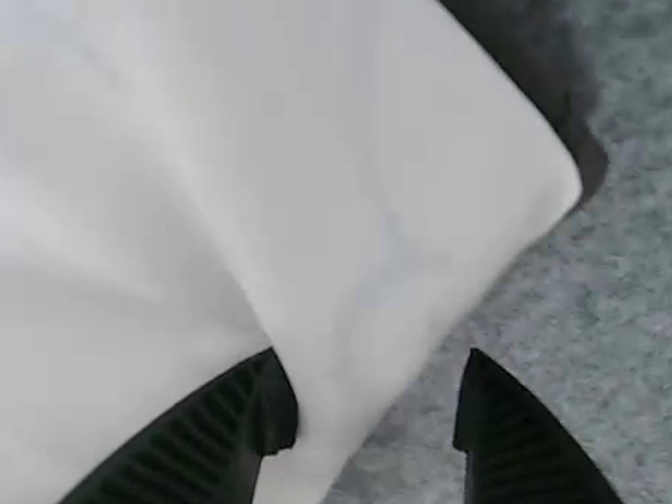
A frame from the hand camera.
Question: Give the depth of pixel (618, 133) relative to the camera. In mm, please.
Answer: about 131 millimetres

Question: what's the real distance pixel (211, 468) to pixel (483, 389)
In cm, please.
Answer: about 5.0 centimetres

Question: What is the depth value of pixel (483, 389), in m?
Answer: about 0.119 metres

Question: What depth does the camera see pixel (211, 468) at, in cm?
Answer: about 9.7 centimetres

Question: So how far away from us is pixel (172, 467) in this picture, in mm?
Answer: about 95 millimetres

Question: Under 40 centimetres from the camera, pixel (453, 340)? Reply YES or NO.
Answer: YES

